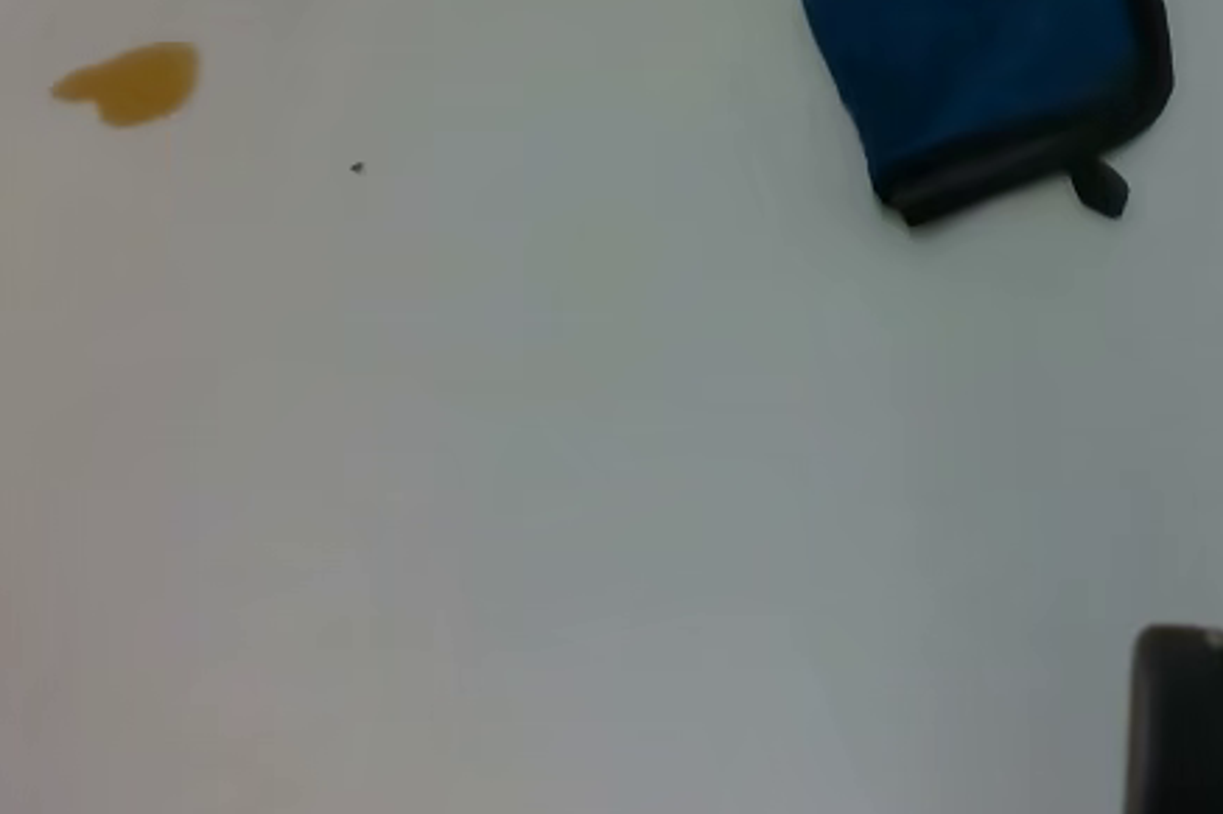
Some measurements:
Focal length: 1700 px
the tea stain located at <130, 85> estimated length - 1.7 inches
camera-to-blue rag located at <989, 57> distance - 22.5 inches
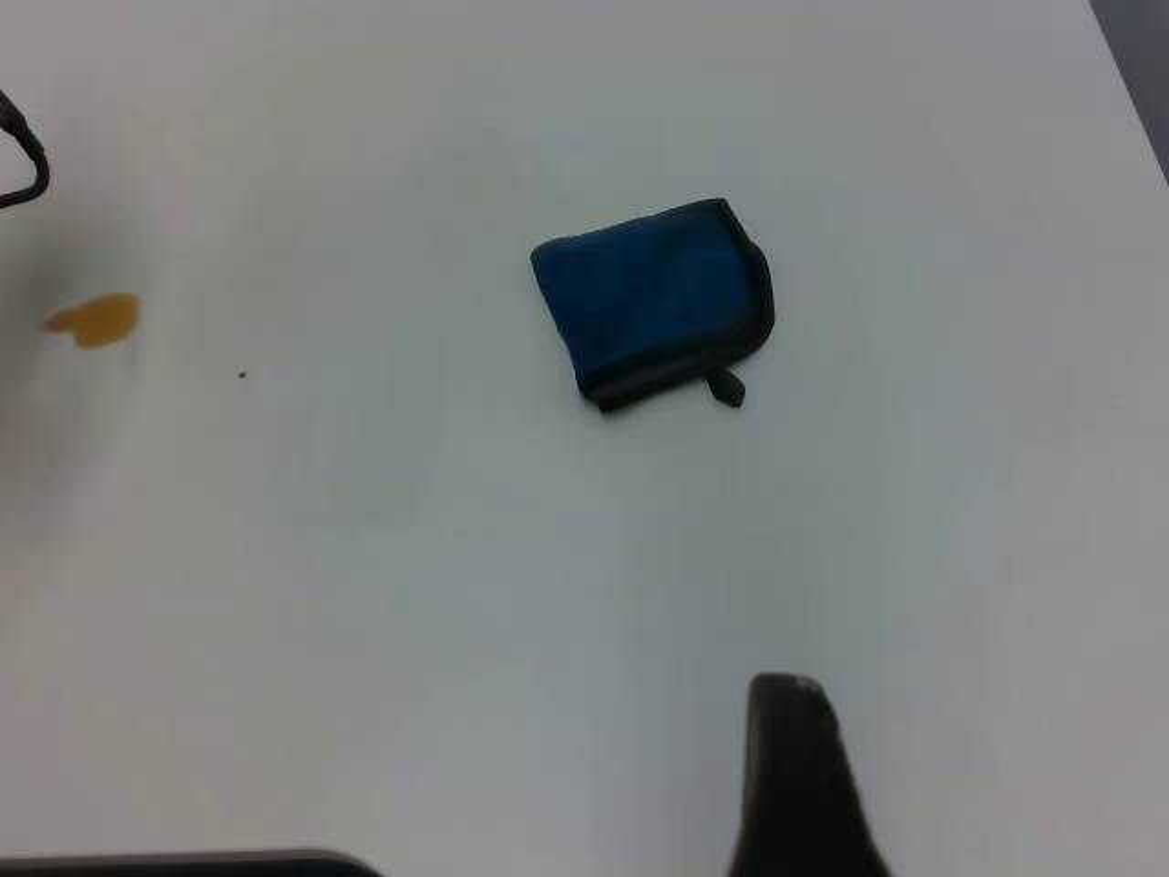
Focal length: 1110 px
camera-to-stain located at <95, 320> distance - 23.8 inches
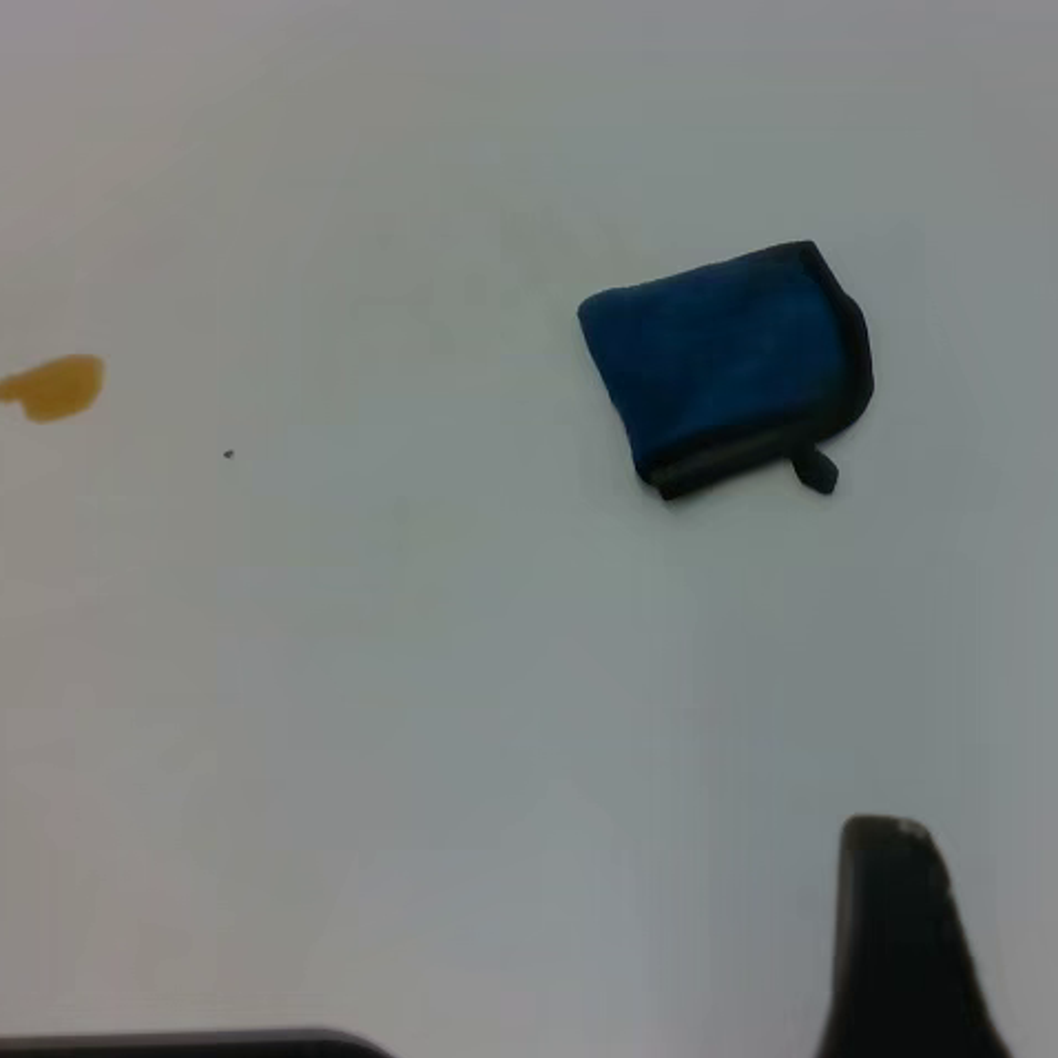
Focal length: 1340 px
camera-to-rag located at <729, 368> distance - 22.4 inches
